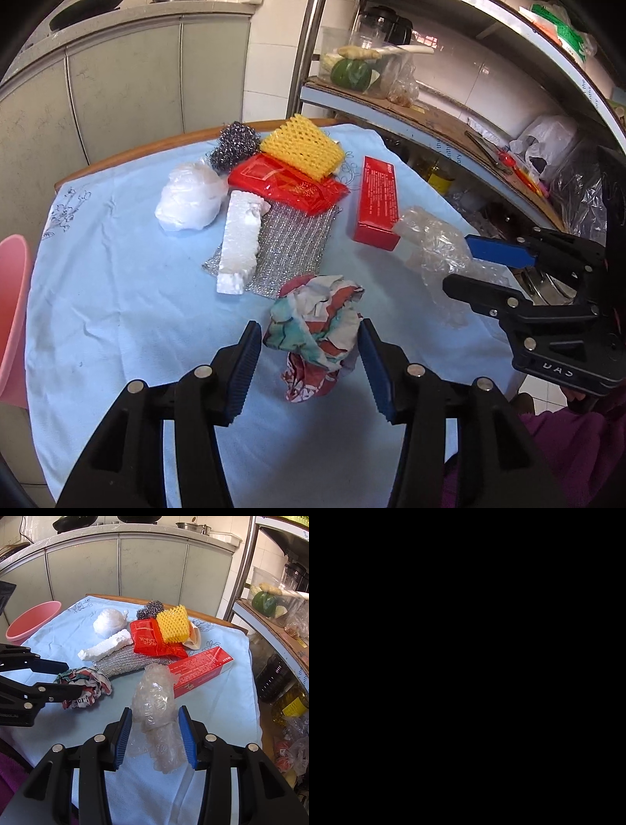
**Quick one: depth of the spot at (263, 246), in cm? Tell me briefly.**
Approximately 18.8 cm.

**Who's closer to the camera, the crumpled paper wad at (316, 324) or the blue-clothed table at (118, 281)? Tell me briefly.**
Looks like the crumpled paper wad.

**I'm trying to tell which is farther from the camera, the spot at (423, 270) or the spot at (467, 128). Answer in a sentence.**
The spot at (467, 128) is more distant.

